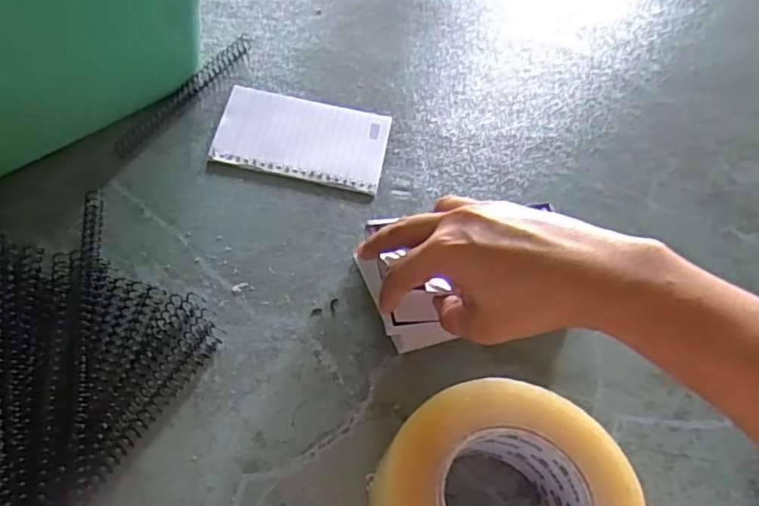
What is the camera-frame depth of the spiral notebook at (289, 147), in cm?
46.9
